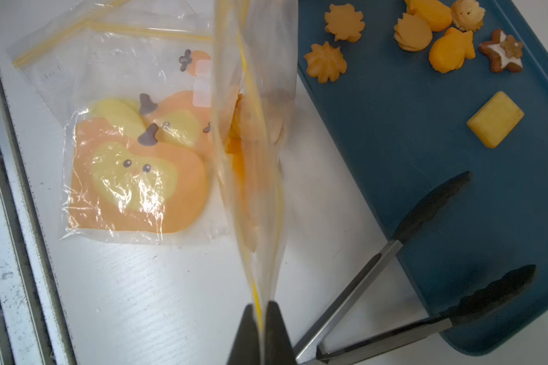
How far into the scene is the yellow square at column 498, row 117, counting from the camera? The camera is 28.4 centimeters from the yellow square at column 498, row 117.
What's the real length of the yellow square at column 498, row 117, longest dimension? Around 5.5 centimeters long.
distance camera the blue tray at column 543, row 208 28.2 centimeters.
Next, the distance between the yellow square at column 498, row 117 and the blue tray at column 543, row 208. Around 10.2 centimeters, point to point.
